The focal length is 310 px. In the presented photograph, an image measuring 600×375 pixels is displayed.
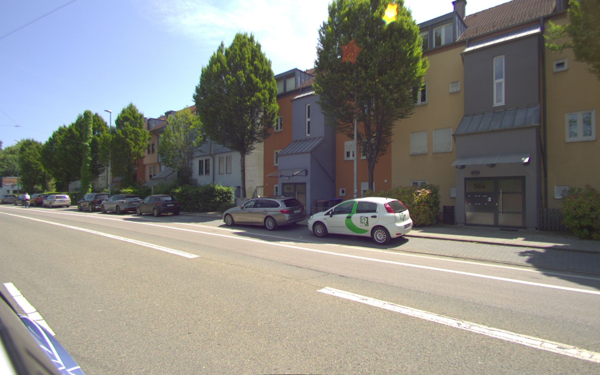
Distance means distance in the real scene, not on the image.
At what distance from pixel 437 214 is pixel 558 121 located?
21.4 ft

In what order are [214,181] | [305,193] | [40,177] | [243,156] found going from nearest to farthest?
[305,193]
[243,156]
[214,181]
[40,177]

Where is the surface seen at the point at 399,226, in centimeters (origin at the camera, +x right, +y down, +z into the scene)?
(341, 127, 1018)

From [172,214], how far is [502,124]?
19.9 meters

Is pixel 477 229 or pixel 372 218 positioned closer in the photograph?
pixel 372 218

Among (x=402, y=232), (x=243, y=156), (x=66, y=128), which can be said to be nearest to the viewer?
(x=402, y=232)

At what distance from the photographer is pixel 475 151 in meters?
13.4

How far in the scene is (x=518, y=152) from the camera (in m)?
12.4

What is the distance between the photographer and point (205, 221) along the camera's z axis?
19.2 m

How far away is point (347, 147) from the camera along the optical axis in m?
20.7

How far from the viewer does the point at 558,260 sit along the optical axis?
25.9 ft

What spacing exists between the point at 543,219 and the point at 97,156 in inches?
1789

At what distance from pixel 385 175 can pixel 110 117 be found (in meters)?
29.8

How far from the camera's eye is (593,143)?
12749 mm

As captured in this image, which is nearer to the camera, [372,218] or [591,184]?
[372,218]

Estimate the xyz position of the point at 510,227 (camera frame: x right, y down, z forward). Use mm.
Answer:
(8638, 1588, 12504)

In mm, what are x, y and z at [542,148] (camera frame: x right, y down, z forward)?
(9927, -1467, 12531)

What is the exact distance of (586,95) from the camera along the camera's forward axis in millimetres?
12953

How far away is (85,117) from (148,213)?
26375mm

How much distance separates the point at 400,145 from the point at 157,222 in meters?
15.3

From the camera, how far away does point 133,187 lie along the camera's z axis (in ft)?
112

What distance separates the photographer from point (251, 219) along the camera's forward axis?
48.0 feet

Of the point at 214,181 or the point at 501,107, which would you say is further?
the point at 214,181
